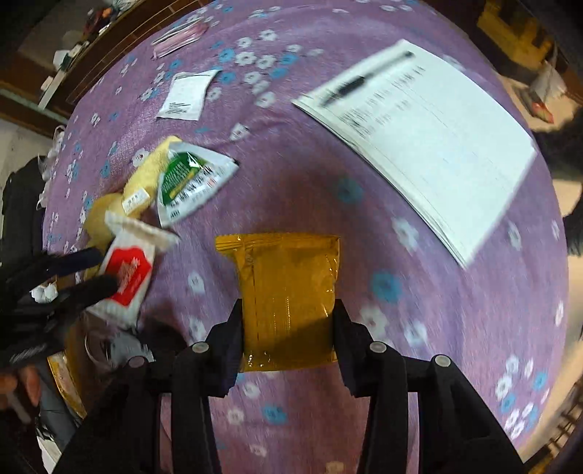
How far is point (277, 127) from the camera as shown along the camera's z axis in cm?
17.8

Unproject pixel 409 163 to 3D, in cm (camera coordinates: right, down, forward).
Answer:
(9.1, -6.3, 14.5)

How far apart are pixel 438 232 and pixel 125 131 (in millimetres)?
396

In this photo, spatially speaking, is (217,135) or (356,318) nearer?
(356,318)

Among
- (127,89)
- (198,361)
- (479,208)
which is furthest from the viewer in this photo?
(127,89)

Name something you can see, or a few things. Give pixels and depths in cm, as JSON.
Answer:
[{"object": "golden packet", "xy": [288, 284], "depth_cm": 10.5}, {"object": "pen", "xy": [360, 82], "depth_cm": 16.0}, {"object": "notepad", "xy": [437, 146], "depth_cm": 13.9}]

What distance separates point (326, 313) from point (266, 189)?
4.42 inches

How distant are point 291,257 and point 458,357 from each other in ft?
0.54

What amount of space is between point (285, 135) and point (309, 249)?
116 mm

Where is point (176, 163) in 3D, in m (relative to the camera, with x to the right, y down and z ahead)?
(-0.102, -0.075, 0.174)

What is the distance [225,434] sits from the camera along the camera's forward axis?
0.553ft

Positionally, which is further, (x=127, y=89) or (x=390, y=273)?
(x=127, y=89)

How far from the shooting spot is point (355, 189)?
0.523 feet

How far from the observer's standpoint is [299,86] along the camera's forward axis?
0.577 feet

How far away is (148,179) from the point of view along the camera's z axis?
179 millimetres

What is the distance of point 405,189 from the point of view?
145mm

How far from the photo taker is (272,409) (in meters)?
0.16

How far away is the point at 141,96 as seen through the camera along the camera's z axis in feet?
0.78
